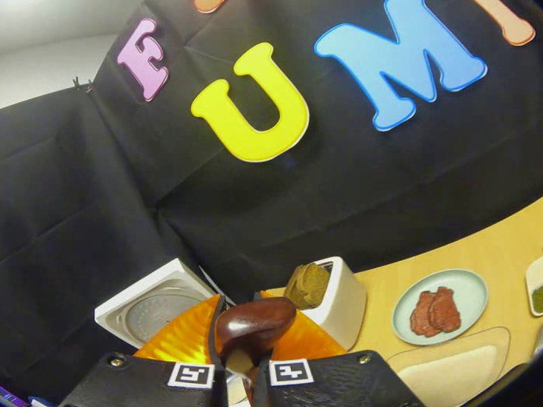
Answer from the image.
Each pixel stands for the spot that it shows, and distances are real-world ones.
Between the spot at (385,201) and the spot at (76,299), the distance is 1051 mm.
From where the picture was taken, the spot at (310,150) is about 610 mm away.
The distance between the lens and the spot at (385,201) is 594 mm.
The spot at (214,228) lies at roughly 853 mm from the camera.
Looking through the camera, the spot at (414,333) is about 374 mm away.
